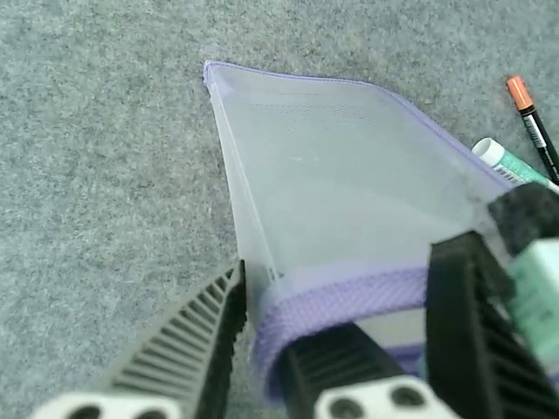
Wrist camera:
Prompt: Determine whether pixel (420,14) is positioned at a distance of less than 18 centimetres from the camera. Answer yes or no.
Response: no

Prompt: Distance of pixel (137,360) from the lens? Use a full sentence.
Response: In this image, the depth of pixel (137,360) is roughly 8.7 centimetres.

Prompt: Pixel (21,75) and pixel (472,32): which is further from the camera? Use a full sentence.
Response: Of pixel (21,75) and pixel (472,32), the more remote from the camera is pixel (472,32).

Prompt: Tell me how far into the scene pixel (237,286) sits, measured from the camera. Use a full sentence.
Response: The distance between the lens and pixel (237,286) is 12.1 centimetres.

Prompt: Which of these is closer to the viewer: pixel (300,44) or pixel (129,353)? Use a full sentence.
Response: Between pixel (129,353) and pixel (300,44), the nearer to the camera turns out to be pixel (129,353).

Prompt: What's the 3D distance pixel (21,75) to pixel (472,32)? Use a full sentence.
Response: Pixel (472,32) lies at a distance from pixel (21,75) of about 31.7 centimetres.

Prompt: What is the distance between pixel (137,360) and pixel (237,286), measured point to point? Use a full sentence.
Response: Pixel (237,286) lies at a distance from pixel (137,360) of about 3.9 centimetres.

